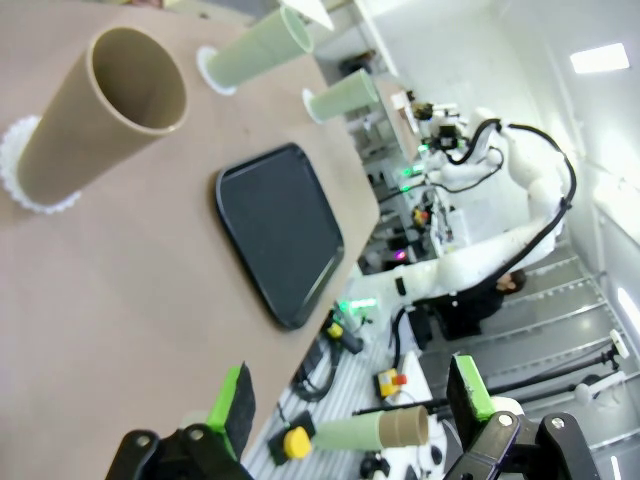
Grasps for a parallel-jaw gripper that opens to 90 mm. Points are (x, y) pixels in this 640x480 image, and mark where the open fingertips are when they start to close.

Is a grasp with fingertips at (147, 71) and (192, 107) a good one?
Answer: No

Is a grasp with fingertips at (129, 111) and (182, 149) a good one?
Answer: Yes

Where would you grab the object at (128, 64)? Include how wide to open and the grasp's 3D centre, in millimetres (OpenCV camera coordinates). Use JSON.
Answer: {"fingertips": [[53, 89], [157, 156]], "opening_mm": 90, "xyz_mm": [-135, -78, 197]}

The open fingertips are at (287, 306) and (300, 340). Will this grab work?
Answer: Yes

